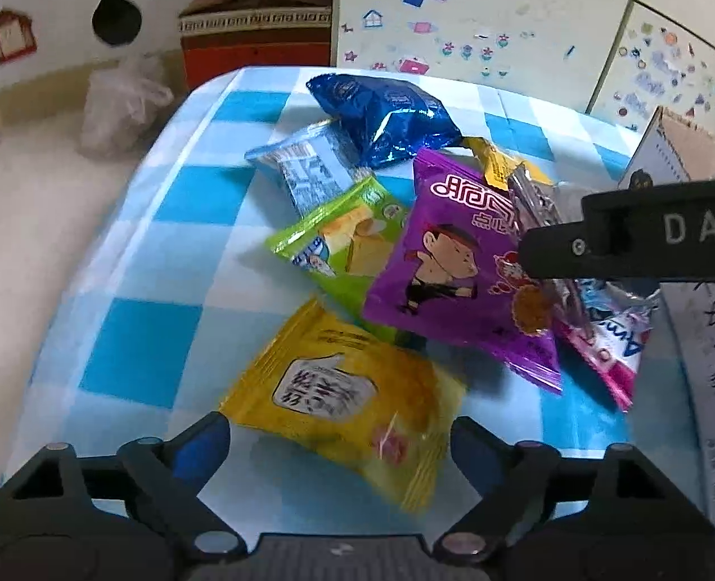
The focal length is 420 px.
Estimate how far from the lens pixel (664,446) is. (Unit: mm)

That's 164 mm.

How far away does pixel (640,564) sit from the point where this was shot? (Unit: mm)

Its depth is about 44 mm.

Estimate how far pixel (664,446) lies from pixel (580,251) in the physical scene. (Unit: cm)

Roughly 14.7 cm in a straight line.

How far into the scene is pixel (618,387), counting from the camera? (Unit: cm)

The camera is 17.2 cm from pixel (618,387).

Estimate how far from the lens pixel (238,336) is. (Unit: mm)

That's 186 mm.

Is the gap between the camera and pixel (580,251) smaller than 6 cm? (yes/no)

no

